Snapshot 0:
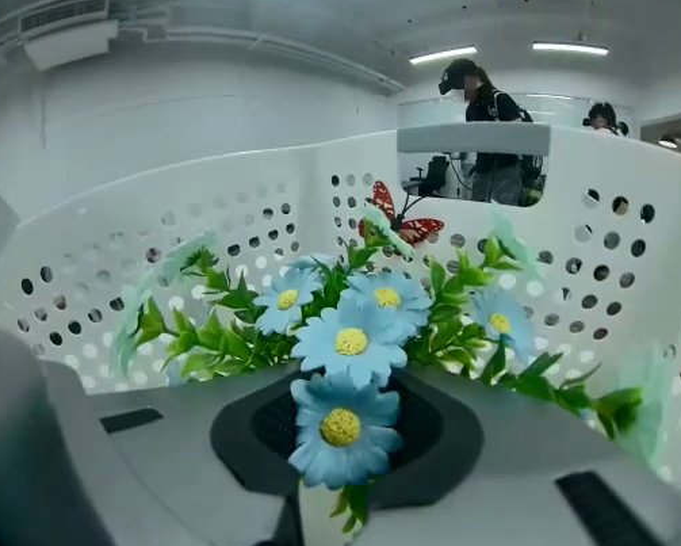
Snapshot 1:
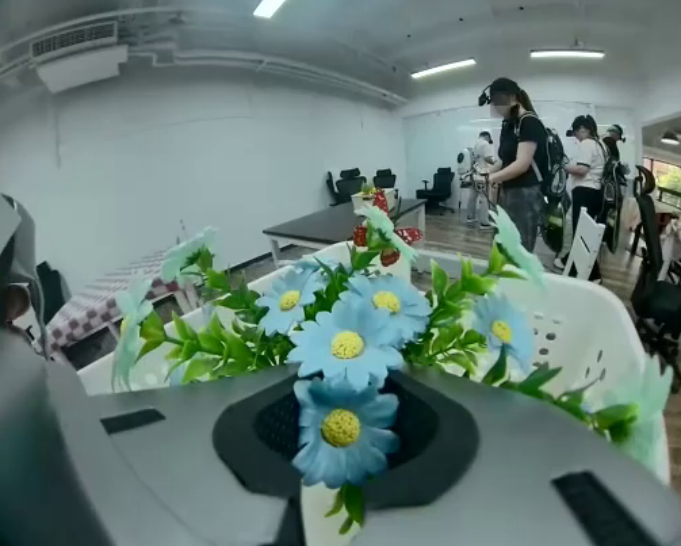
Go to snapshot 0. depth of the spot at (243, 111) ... 2.14 m
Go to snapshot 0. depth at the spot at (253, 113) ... 2.23 m
